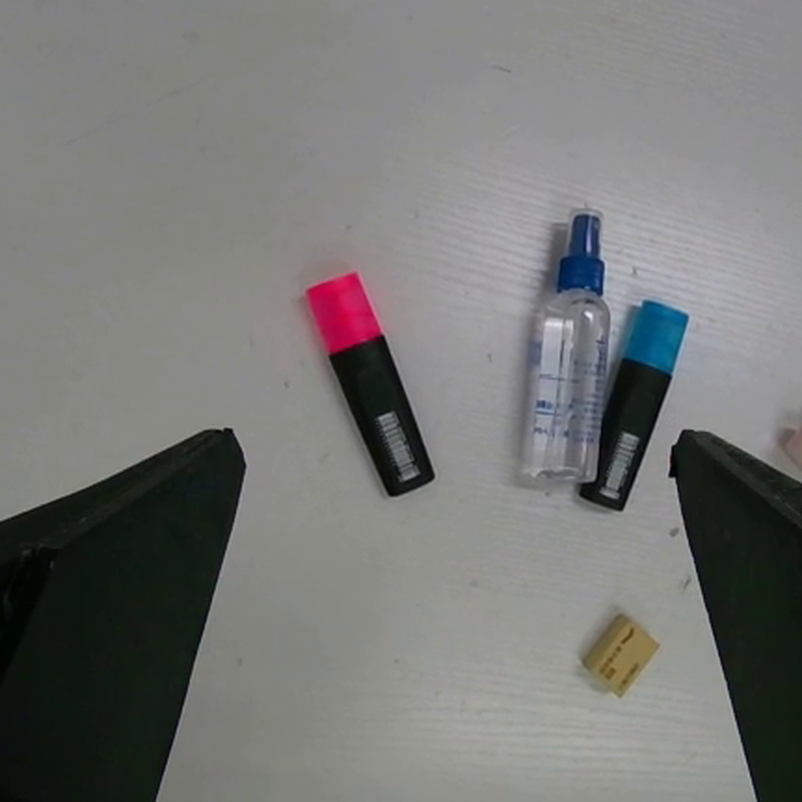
Prompt: Looking at the image, is the bottle located at (568, 373) situated on the gripper's left or right?
(A) right
(B) left
Response: A

Prompt: how far left-right is the blue-capped marker located at (655, 341) relative to the hand
(A) 9.1 cm to the left
(B) 9.1 cm to the right
Response: B

Prompt: How much left-right adjustment before the fingers are lined up with the pink-capped black marker located at (350, 328)?
(A) 5.5 cm to the left
(B) 5.5 cm to the right
Response: A

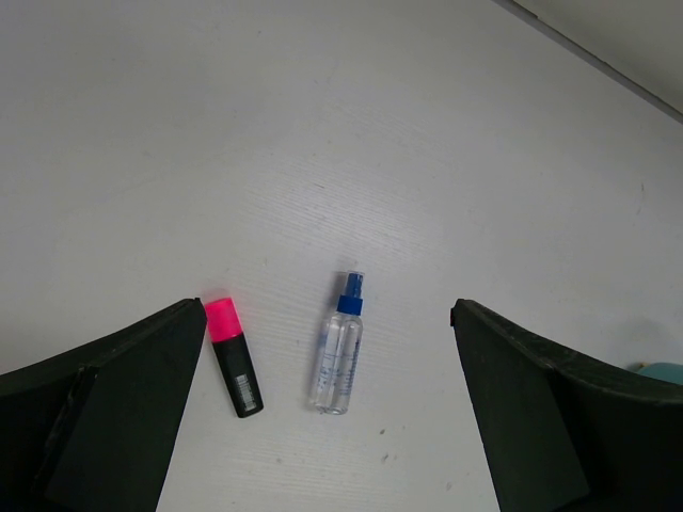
Prompt: Looking at the image, is the marker located at (226, 333) situated on the gripper's left or right?
(A) left
(B) right
Response: A

Prompt: how far left-right is the bottle located at (343, 330) relative to the hand
(Unit: centimeters)
Response: 0.5 cm to the right

